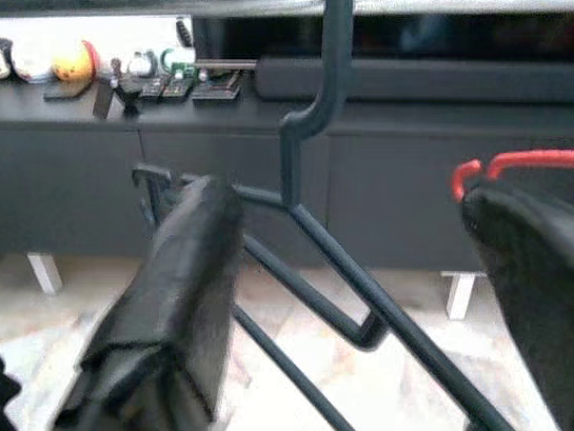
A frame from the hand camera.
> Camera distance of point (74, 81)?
1.080 m.
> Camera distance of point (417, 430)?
0.856 m.
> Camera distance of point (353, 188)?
0.835 m.
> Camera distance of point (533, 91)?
0.864 m.
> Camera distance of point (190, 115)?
0.844 m.
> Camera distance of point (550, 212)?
0.072 m.
